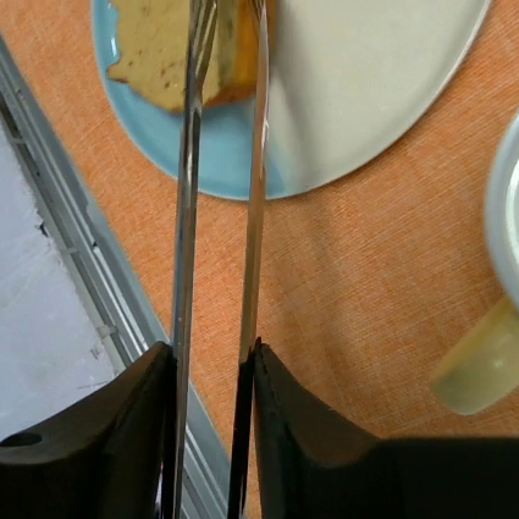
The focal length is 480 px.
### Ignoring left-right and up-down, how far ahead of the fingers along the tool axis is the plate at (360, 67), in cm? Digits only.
12.7

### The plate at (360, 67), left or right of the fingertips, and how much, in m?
right: 0.061

